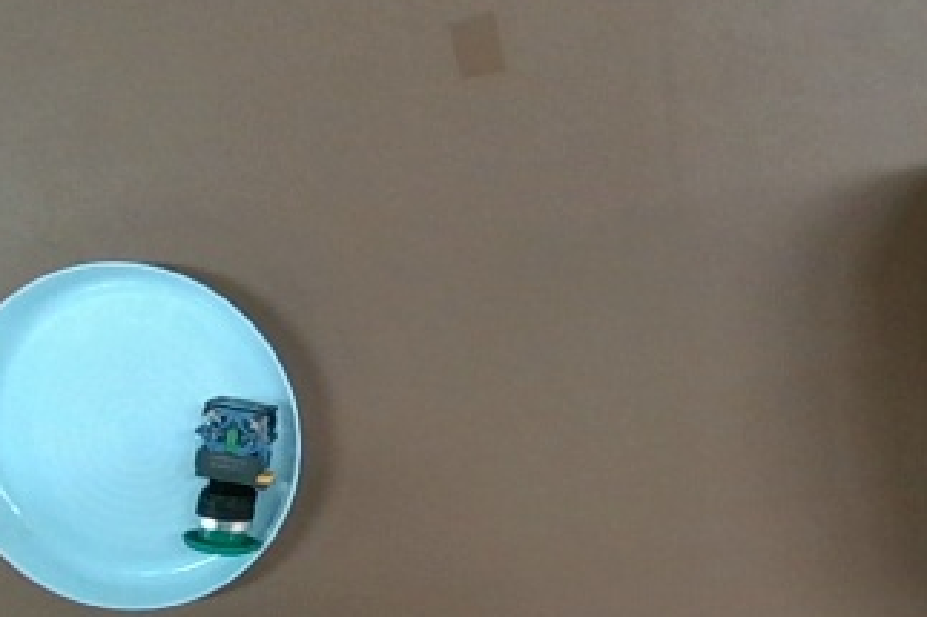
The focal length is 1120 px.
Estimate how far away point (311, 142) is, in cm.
57.7
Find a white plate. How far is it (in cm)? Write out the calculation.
Location: (81, 383)
Opposite edges: (3, 557), (245, 315)
Size in the image = √((245 - 3)² + (557 - 315)²) = 342 px
Real size ≈ 18.3 cm
Distance from the camera = focal length · real size / size in the image = 1120 · 18.3 / 342 = 59.9 cm
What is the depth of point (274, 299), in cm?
58.8
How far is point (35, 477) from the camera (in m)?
0.596
